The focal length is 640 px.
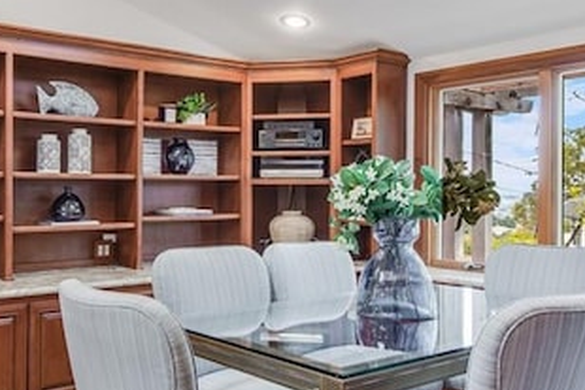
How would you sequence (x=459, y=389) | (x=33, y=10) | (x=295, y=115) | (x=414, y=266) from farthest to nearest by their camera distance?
(x=295, y=115)
(x=33, y=10)
(x=459, y=389)
(x=414, y=266)

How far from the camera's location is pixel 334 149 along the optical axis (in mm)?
4509

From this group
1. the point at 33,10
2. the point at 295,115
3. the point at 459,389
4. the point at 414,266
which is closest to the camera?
the point at 414,266

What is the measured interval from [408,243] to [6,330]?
208 cm

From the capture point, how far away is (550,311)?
143 cm

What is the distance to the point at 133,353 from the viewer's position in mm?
1406

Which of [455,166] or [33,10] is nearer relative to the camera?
[455,166]

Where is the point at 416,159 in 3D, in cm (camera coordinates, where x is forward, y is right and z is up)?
(453, 80, 24)

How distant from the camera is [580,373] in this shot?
154cm

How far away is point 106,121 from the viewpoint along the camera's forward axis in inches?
151

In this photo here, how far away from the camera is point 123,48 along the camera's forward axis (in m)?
3.98

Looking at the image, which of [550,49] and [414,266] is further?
[550,49]

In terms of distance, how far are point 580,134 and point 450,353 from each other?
2.57m

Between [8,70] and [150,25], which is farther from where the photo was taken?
[150,25]

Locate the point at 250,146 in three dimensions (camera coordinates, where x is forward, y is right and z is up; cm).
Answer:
(459, -31, 35)

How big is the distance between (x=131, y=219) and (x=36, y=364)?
116 centimetres

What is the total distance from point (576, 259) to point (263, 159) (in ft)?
7.29

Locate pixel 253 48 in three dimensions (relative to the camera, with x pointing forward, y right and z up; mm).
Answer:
(4589, -289, 1036)

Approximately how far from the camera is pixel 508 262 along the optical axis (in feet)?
10.7

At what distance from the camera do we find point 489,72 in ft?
14.0

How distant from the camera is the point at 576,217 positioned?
404 cm

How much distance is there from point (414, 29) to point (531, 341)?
3034 millimetres

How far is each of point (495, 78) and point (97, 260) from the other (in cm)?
279
